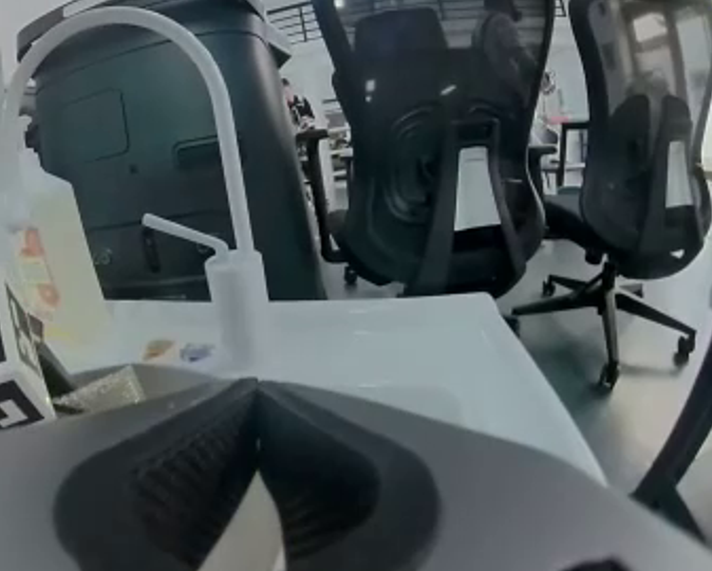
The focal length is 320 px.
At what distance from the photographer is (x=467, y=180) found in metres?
0.609

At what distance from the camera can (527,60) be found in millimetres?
556

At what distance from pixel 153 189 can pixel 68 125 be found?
22.4 cm

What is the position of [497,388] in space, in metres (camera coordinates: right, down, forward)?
(0.115, 0.083, 0.260)

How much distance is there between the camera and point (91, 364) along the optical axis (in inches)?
11.75

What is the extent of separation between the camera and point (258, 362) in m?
0.306

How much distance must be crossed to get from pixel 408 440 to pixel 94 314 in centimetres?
43.2

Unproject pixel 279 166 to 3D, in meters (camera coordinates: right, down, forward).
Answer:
(-0.131, -0.214, 0.533)

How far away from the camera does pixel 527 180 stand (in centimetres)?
69.9

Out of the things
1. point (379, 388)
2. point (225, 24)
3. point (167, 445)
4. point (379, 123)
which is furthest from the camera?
point (379, 123)

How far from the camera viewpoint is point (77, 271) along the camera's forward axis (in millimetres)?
300

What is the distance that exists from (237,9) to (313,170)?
1.536 feet

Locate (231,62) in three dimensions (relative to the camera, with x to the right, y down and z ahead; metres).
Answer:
(-0.195, -0.376, 0.427)

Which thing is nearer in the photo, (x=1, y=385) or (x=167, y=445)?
(x=167, y=445)

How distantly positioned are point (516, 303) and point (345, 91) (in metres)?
1.117

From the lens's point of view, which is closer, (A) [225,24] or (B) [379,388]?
(B) [379,388]

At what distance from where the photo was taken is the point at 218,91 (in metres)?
0.213

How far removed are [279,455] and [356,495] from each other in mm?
34

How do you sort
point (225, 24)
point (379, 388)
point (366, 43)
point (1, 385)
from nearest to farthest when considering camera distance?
point (1, 385) → point (379, 388) → point (225, 24) → point (366, 43)

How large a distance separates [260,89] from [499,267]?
1.984 ft

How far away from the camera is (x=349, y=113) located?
0.573m

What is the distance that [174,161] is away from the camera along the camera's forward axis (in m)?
0.445

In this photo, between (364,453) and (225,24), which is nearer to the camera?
(364,453)
